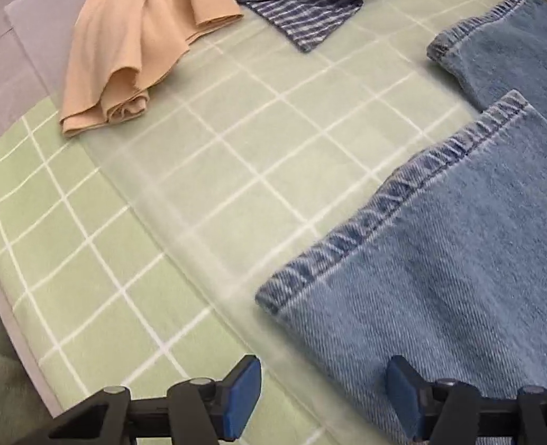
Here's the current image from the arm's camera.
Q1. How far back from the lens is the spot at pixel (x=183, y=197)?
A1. It's about 20.8 cm away.

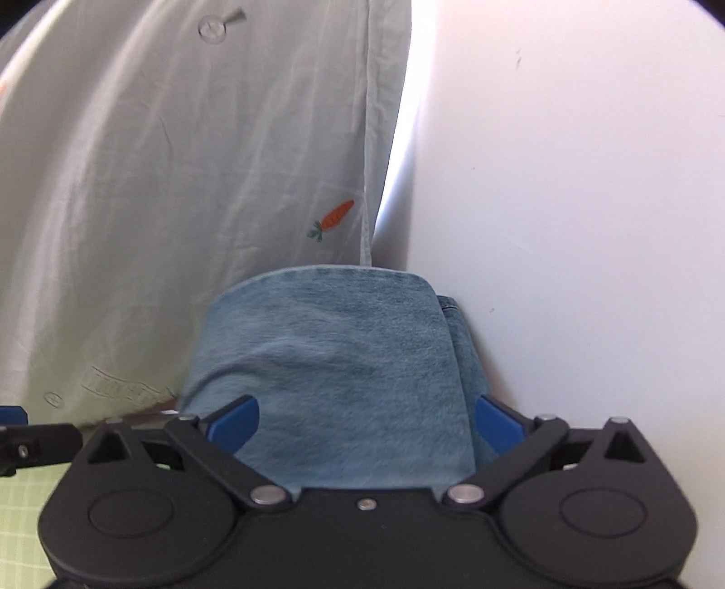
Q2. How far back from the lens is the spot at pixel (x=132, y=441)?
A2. It's about 6.6 cm away.

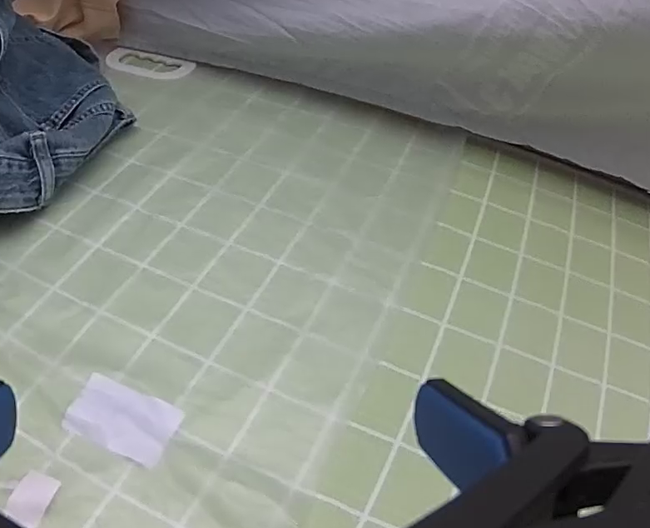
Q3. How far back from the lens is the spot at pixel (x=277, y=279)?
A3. It's about 40.0 cm away.

